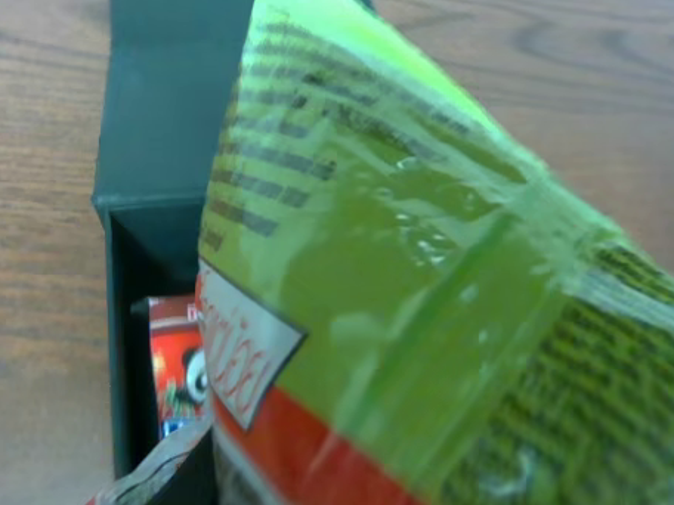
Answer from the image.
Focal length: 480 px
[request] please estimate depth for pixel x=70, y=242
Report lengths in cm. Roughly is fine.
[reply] About 25 cm
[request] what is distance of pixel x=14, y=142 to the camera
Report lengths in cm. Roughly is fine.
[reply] About 27 cm
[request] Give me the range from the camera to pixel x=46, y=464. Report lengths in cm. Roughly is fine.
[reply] About 21 cm
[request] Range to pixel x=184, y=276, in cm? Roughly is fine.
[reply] About 25 cm
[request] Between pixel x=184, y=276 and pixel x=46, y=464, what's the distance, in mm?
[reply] About 110 mm
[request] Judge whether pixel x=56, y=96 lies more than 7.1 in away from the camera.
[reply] Yes
